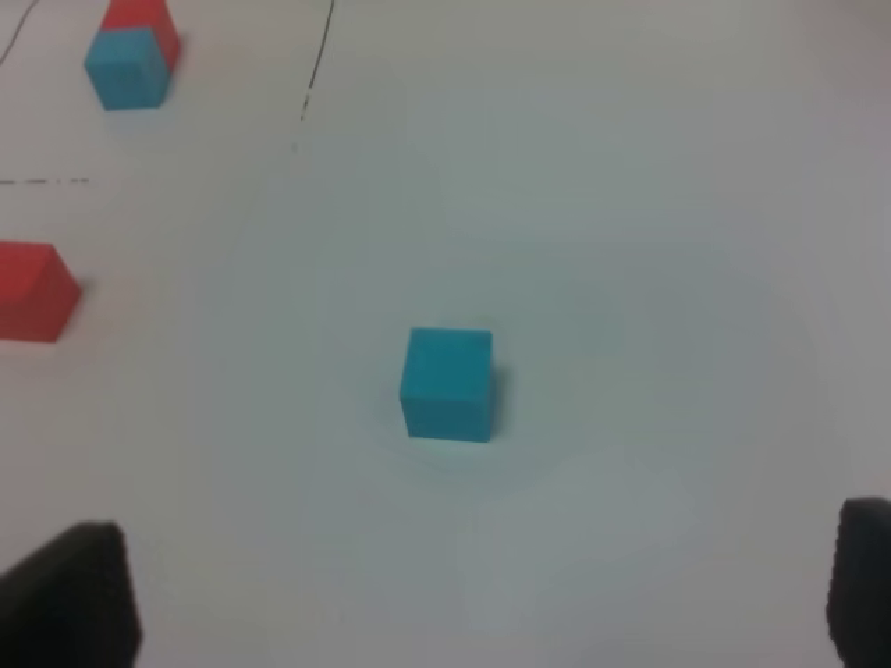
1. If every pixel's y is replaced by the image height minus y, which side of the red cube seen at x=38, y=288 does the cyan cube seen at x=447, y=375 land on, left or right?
Right
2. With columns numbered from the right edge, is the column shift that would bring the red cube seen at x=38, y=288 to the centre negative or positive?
Negative
